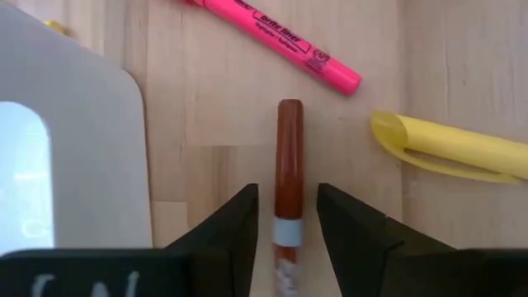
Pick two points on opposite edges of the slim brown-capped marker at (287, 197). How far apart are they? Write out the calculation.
Actual span ≈ 1.1 cm
Edge pixels: (275, 197), (303, 198)
Apparent span = √((303 - 275)² + (198 - 197)²) = 28 px
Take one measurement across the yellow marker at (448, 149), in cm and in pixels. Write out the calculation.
Actual span ≈ 1.7 cm
Edge pixels: (443, 173), (453, 127)
Apparent span = √((453 - 443)² + (173 - 127)²) = 47 px
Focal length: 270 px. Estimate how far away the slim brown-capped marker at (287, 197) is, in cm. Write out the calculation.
Depth = focal length · actual span / apparent span = 270 · 1.1 / 28 = 10.6 cm
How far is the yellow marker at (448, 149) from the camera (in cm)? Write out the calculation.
Depth = focal length · actual span / apparent span = 270 · 1.7 / 47 = 9.8 cm
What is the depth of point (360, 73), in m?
0.103
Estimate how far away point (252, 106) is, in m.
0.112
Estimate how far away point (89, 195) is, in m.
0.088
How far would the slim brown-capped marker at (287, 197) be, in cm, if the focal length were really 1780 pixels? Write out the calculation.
Depth = focal length · actual span / apparent span = 1780 · 1.1 / 28 = 69.9 cm
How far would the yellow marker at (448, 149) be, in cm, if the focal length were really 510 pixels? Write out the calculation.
Depth = focal length · actual span / apparent span = 510 · 1.7 / 47 = 18.4 cm
